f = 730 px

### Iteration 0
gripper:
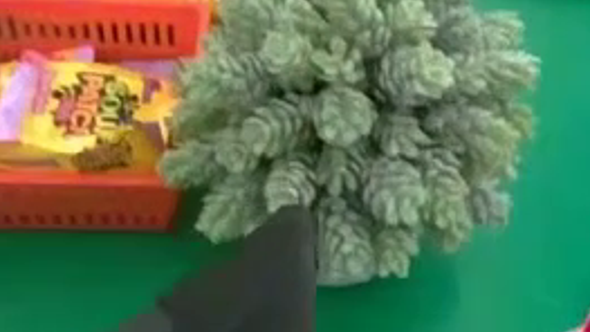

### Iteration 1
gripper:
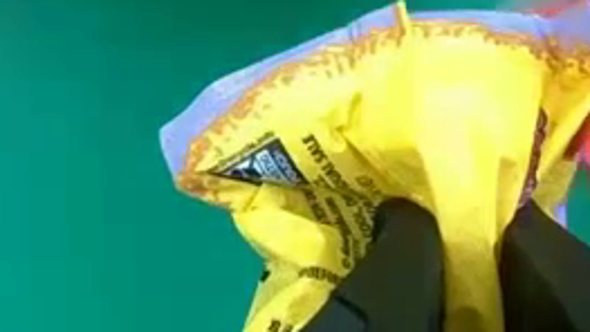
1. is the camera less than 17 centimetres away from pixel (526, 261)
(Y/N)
Y
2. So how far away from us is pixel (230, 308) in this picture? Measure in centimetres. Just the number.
21.1
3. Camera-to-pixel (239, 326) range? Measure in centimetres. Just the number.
20.9
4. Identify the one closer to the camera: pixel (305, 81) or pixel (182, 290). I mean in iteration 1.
pixel (305, 81)
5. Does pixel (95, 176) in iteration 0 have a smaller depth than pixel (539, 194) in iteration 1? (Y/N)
N
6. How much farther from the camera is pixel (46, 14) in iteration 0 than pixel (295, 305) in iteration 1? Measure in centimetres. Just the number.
27.0
